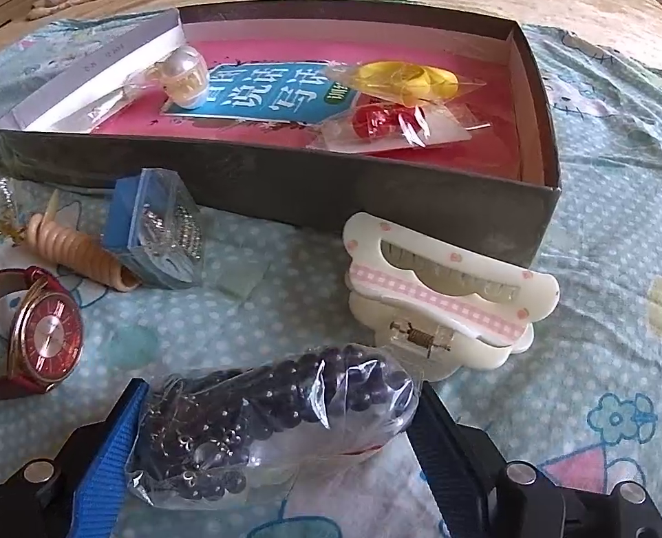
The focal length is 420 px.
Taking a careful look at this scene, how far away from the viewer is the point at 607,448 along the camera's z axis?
10.6cm

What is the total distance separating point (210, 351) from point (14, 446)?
0.285 feet

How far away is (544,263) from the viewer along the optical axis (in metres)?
0.153

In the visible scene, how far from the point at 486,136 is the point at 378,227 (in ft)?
0.353

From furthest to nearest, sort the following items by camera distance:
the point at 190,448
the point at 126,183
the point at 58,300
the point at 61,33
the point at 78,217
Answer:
1. the point at 61,33
2. the point at 78,217
3. the point at 126,183
4. the point at 58,300
5. the point at 190,448

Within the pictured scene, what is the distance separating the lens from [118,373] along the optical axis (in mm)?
134

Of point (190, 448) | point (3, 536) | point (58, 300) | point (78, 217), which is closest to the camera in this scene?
point (3, 536)

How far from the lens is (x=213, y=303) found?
6.09 inches

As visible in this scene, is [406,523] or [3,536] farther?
[406,523]

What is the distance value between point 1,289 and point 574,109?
335 millimetres

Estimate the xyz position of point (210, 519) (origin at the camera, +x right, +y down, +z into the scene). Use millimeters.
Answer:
(-33, 72, 102)

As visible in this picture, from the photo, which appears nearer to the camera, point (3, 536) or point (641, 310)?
point (3, 536)

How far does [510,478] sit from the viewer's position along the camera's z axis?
0.071 metres

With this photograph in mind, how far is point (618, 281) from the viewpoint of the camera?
14.1 centimetres

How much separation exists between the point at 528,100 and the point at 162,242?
0.192 metres

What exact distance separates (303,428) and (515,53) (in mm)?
283

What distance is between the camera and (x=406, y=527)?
0.330ft

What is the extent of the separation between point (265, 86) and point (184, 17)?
171mm

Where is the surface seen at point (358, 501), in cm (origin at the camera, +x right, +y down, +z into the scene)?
(0.9, 6.5, 10.7)

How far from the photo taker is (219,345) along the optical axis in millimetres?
143

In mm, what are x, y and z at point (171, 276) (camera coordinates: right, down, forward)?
(-60, 3, 152)

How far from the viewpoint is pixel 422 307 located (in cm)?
12.3

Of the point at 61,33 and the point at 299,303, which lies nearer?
the point at 299,303
